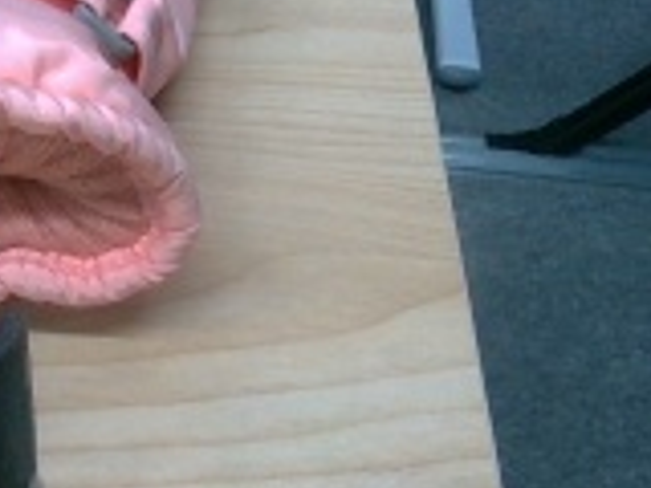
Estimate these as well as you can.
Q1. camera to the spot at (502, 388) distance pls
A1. 933mm

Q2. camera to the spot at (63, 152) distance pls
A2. 130mm

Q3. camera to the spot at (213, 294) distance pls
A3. 170mm

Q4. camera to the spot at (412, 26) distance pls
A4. 264mm

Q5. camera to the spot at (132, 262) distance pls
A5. 144mm

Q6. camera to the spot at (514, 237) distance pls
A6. 1121mm

